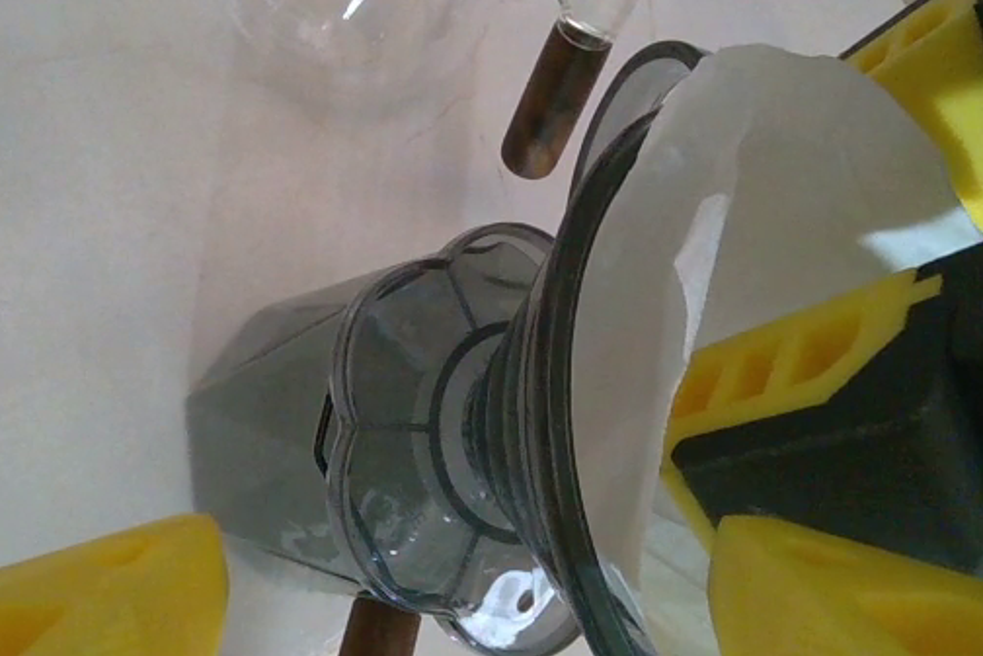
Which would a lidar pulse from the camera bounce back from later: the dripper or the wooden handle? The wooden handle
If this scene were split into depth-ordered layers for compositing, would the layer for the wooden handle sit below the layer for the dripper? Yes
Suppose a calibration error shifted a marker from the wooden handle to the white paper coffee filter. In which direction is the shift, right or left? Right
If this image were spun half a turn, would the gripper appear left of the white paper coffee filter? No
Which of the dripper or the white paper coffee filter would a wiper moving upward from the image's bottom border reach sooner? The dripper
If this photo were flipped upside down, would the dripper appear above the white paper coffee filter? Yes
